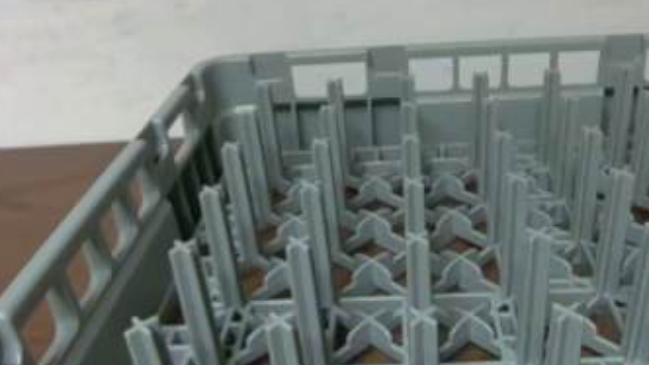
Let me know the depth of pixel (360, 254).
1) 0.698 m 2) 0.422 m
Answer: 2
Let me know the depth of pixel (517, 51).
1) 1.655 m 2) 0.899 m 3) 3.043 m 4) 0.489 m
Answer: 4
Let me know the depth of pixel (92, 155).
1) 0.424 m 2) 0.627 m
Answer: 2
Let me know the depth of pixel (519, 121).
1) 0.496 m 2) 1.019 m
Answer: 1
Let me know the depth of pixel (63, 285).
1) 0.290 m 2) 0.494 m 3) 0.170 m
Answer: 1
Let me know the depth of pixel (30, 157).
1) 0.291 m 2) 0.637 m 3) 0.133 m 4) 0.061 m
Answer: 2
